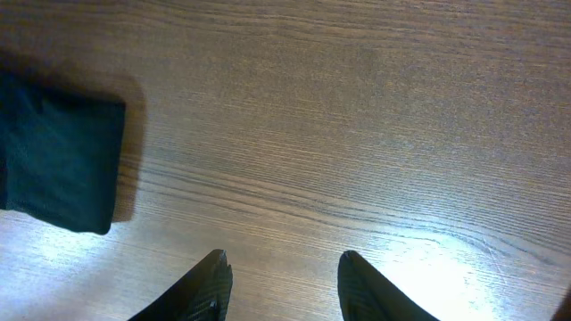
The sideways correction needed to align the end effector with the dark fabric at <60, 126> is 8.9 inches left.
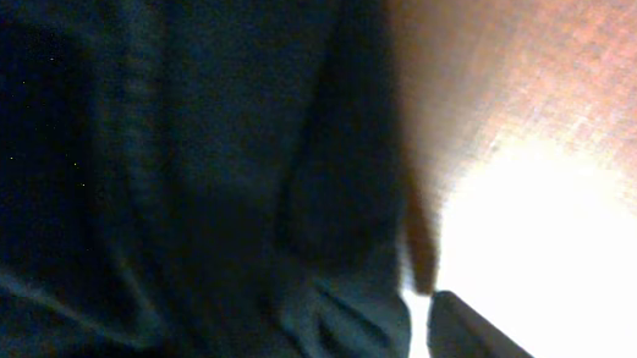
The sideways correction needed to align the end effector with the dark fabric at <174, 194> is 1.4 inches left.
